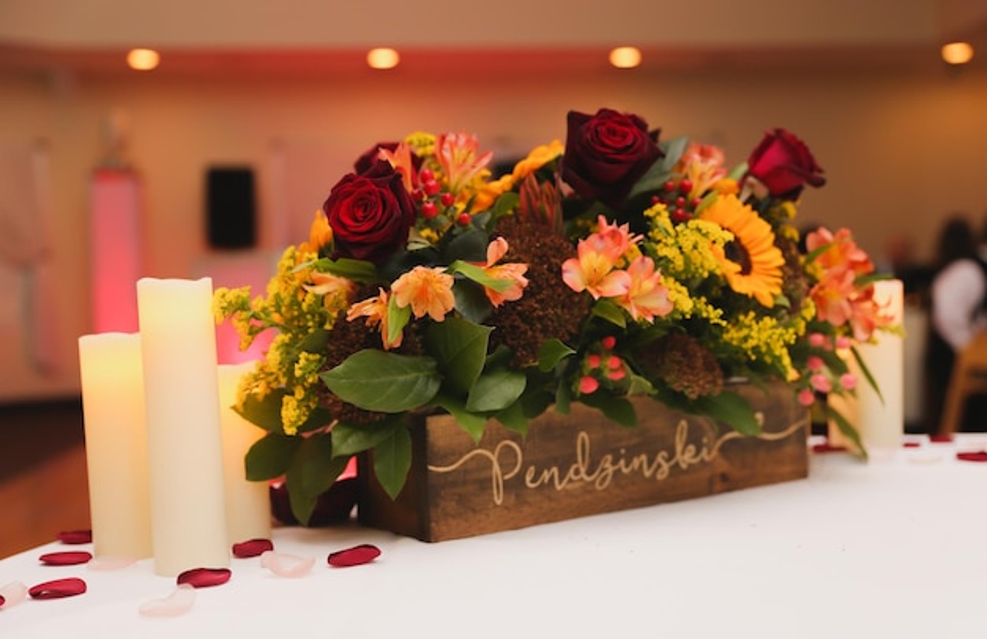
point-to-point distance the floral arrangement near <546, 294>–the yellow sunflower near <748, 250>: 0.21 metres.
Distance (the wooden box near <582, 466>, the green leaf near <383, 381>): 0.20 metres.
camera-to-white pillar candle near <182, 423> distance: 1.35 metres.
